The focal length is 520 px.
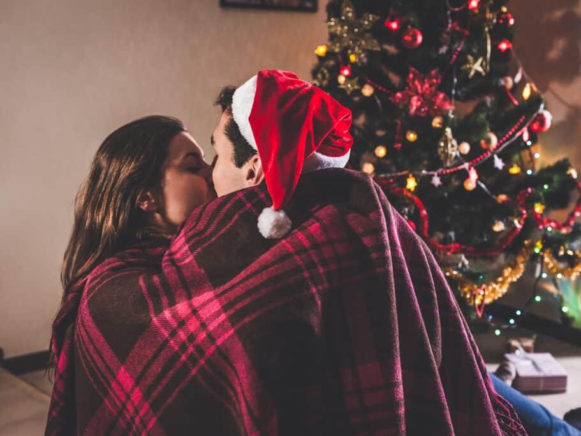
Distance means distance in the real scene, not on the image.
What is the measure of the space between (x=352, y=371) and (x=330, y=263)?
0.18 m

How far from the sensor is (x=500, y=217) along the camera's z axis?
8.60 feet

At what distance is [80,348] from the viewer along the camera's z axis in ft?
3.43

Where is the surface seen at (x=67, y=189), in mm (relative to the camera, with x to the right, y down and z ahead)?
(-1176, -148, 2739)

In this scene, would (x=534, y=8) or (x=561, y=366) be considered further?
(x=534, y=8)

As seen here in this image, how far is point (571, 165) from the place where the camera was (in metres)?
2.78

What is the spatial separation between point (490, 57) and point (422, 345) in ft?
7.21

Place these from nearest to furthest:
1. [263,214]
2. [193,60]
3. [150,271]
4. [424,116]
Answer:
[263,214] → [150,271] → [424,116] → [193,60]

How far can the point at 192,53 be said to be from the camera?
3.02 meters

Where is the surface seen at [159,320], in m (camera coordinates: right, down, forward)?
(-0.23, 0.18, 0.91)

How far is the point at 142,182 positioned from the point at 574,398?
2098 mm

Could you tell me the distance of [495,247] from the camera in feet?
8.77

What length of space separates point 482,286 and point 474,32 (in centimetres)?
126

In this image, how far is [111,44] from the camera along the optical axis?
2.75 meters

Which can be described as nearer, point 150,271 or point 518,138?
point 150,271

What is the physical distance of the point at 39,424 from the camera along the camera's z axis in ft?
6.93

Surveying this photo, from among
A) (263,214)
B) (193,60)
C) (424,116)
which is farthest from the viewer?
(193,60)

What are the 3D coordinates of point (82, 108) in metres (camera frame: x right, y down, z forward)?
(-1.09, -0.57, 2.72)

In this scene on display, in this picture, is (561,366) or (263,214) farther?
(561,366)

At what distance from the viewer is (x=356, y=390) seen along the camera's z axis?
32.9 inches

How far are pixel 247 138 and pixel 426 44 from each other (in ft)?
5.86

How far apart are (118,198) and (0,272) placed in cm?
172

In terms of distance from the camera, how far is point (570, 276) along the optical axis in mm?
2630
